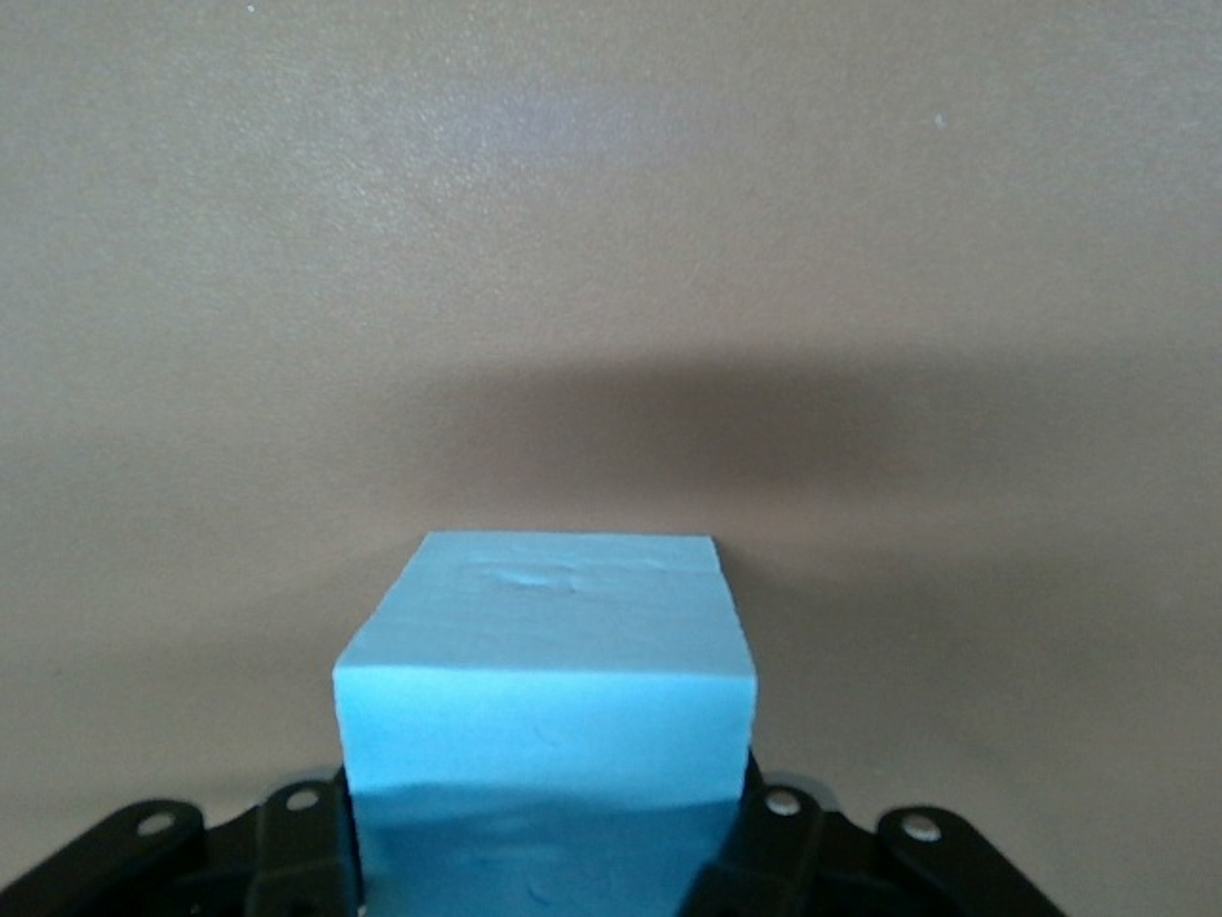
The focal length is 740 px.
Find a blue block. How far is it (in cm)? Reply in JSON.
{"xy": [545, 692], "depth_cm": 10.3}
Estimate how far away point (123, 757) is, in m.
0.174
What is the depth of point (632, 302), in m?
0.150
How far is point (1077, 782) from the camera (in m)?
0.176
